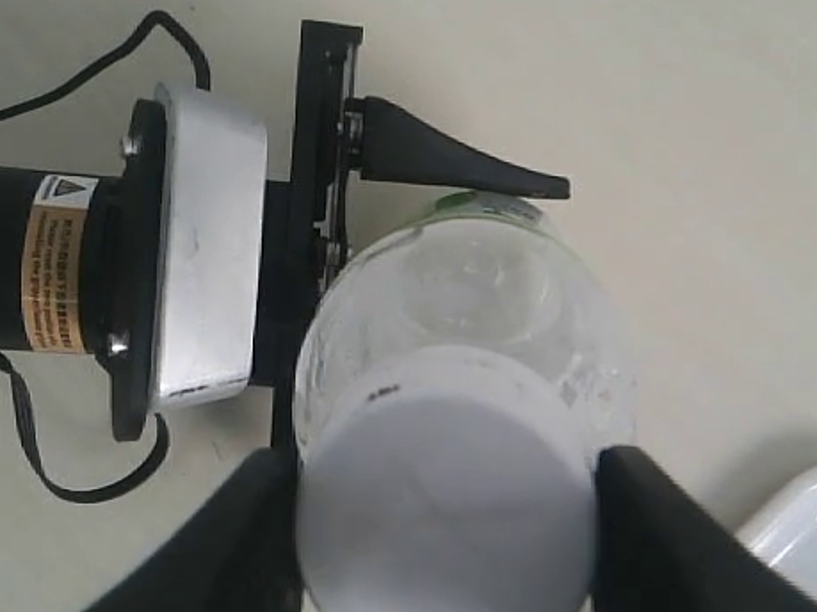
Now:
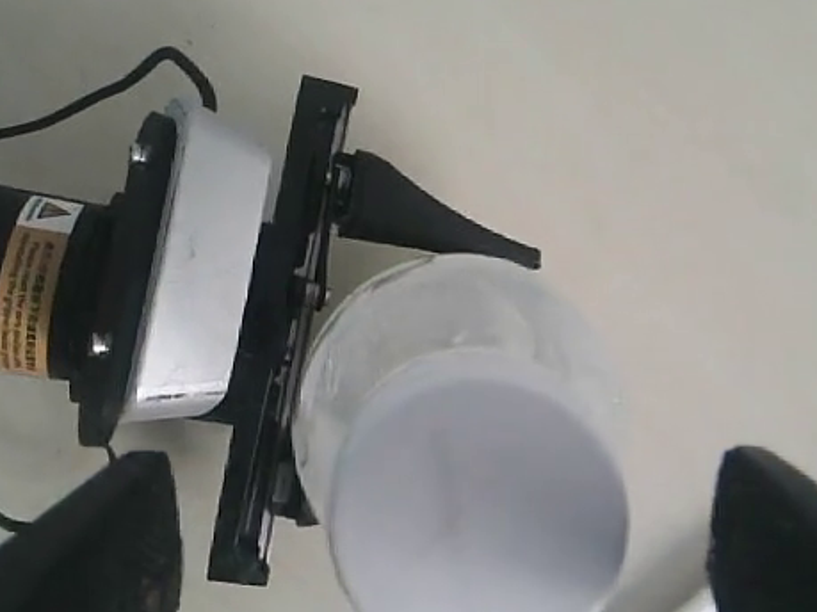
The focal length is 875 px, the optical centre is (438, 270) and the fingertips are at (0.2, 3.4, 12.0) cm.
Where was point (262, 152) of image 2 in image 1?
[257, 128]
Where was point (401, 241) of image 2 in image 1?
[422, 180]
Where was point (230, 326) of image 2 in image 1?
[242, 314]
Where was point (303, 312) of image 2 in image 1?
[325, 271]
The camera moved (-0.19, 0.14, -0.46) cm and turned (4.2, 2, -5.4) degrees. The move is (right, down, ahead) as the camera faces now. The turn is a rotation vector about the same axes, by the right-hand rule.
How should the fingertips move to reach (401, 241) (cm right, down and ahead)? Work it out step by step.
In image 1: (422, 180)
Lens distortion: small
Corrected for the turn = (422, 180) rotated by (-4.2, -2, 5.4) degrees = (397, 242)
Parallax in x = 397 - 401 = -4 px, too small to triangulate
Depth by eye ≈ 28.5 cm
Right of the camera = (x - centre x) × depth / focal length = (401 - 438) × 28.5 / 875 = -1.2 cm
Down from the camera = (y - centre y) × depth / focal length = (241 - 270) × 28.5 / 875 = -0.9 cm
From the fingertips = (right, down, depth) - fingertips = (-1.2, -0.9, 28.5) - (0.2, 3.4, 12.0) = (-1.4, -4.3, 16.5) cm
Would closing now pinch that exact spot? no
